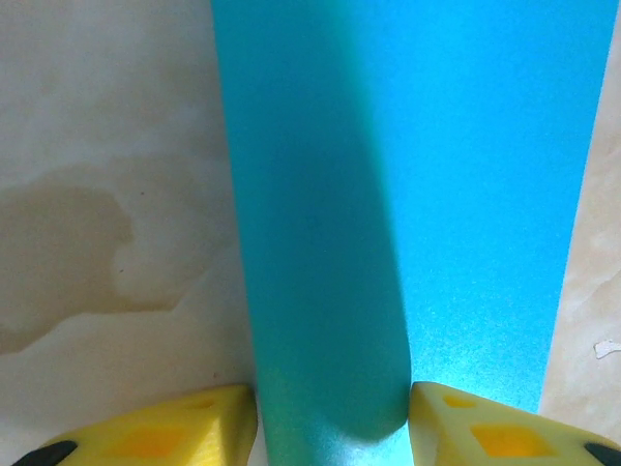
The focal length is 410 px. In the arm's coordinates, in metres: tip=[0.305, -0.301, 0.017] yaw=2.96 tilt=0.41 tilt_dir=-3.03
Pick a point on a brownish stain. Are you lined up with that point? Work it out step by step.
Brownish stain: pixel (72, 249)
Spot straight below the gripper: (327, 400)
Offset right in the picture ≈ -0.045 m
Offset up in the picture ≈ 0.041 m
Picture right, in the arm's axes = (cos(yaw), sin(yaw)) = (cos(2.96), sin(2.96)) = (-0.984, 0.181)
Picture up, in the arm's axes = (-sin(yaw), cos(yaw)) = (-0.181, -0.984)
Move = offset right × picture right + offset up × picture up = -0.045 × (-0.984, 0.181) + 0.041 × (-0.181, -0.984) = (0.037, -0.048) m
New position = tip + move = (0.305, -0.301) + (0.037, -0.048) = (0.342, -0.349) m
Distance to move = √(0.037² + (-0.048)²) = 0.061 m
Lined up (within 0.02 m)? 0.061 ≥ 0.02, so no
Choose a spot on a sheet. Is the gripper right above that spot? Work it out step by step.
Sheet: pixel (476, 207)
Spot straight below the gripper: (327, 400)
Offset right in the picture ≈ 0.037 m
Offset up in the picture ≈ 0.042 m
Picture right, in the arm's axes = (cos(yaw), sin(yaw)) = (cos(2.96), sin(2.96)) = (-0.984, 0.181)
Picture up, in the arm's axes = (-sin(yaw), cos(yaw)) = (-0.181, -0.984)
Move = offset right × picture right + offset up × picture up = 0.037 × (-0.984, 0.181) + 0.042 × (-0.181, -0.984) = (-0.044, -0.035) m
New position = tip + move = (0.305, -0.301) + (-0.044, -0.035) = (0.261, -0.336) m
Distance to move = √((-0.044)² + (-0.035)²) = 0.056 m
Lined up (within 0.02 m)? 0.056 ≥ 0.02, so no
